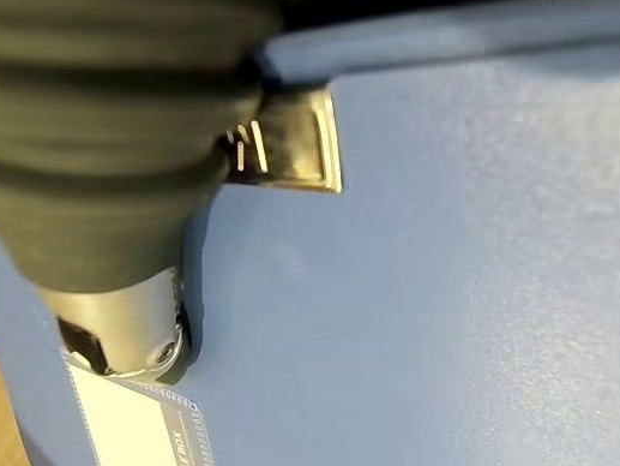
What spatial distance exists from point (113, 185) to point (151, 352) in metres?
0.048

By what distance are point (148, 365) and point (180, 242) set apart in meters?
0.035

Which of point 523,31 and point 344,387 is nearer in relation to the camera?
point 523,31

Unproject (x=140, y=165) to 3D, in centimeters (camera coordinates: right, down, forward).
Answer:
(-2.7, -1.1, 5.9)

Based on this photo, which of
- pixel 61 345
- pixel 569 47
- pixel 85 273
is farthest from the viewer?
pixel 61 345

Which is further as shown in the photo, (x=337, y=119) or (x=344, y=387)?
(x=344, y=387)

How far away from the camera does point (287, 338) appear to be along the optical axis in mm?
85

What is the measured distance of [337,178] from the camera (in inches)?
2.54

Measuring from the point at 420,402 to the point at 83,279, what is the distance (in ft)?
0.231

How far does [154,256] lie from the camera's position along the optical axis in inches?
2.89

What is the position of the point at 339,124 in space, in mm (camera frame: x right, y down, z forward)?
(5, -17, 61)

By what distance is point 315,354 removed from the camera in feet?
0.275

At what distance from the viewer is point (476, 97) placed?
51mm

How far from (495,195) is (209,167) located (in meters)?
0.046

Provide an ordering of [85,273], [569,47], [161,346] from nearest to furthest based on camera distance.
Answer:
[569,47] < [85,273] < [161,346]

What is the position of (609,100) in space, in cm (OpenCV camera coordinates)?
(3.4, -1.5, 4.5)

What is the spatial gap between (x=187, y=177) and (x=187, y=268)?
0.105ft

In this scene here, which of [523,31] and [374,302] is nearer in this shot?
[523,31]

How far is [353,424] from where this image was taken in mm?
87

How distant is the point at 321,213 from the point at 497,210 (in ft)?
0.092

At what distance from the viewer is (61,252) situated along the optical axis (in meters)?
0.066

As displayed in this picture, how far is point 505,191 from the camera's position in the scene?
0.173 ft

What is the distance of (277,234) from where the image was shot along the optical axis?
0.075 meters
